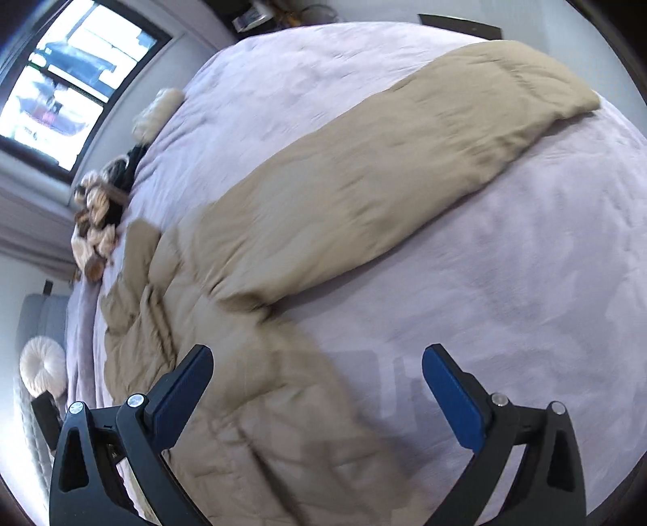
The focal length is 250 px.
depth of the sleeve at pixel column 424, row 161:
14.2 cm
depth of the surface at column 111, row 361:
34.7 cm
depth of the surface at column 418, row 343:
13.7 cm
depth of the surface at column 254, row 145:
30.8 cm
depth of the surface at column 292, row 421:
13.8 cm
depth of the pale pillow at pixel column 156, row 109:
68.6 cm
